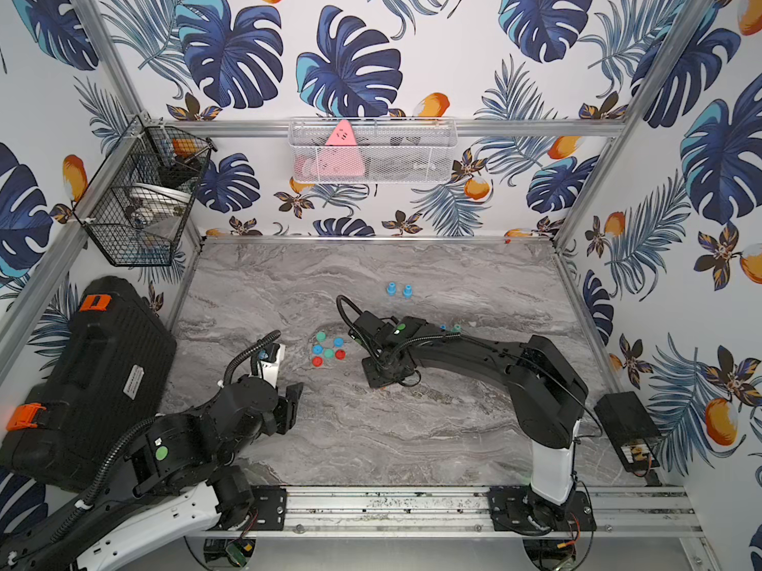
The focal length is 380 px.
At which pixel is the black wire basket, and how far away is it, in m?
(137, 212), 0.847 m
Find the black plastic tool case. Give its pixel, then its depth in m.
(112, 376), 0.729 m
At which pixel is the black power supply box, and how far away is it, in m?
(622, 415), 0.819 m
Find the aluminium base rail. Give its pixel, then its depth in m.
(313, 510), 0.773 m
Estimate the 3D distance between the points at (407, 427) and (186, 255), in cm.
86.6
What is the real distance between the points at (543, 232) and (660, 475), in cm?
74.0
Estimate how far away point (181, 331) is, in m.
1.027
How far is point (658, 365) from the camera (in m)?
0.856
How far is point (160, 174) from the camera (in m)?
0.947
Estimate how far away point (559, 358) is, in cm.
52.1
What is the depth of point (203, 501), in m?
0.629
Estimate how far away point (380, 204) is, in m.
1.180
